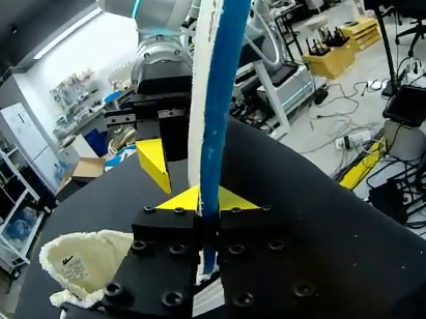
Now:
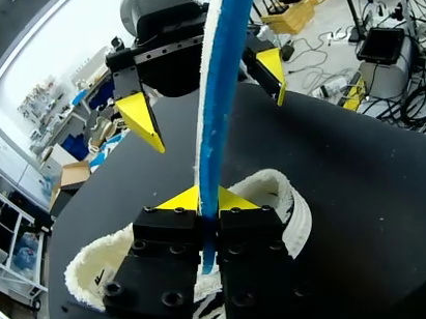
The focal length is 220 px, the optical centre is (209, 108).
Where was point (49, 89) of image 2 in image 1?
[85, 81]
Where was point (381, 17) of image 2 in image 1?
[416, 74]
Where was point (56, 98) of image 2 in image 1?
[90, 92]
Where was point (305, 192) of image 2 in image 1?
hidden
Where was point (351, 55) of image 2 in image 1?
[381, 110]
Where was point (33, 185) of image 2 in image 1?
[47, 167]
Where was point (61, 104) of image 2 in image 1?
[94, 98]
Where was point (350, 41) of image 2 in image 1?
[383, 95]
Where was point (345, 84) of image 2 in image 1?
[369, 138]
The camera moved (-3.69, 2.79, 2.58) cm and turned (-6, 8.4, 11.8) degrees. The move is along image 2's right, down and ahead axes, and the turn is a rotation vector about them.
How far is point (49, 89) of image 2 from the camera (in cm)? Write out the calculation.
Match in image 1: (85, 81)
Lens distortion: too large to triangulate
Depth ≈ 368.3 cm
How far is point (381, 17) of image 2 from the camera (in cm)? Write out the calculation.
Match in image 1: (416, 74)
Lens distortion: too large to triangulate
Depth ≈ 79.9 cm
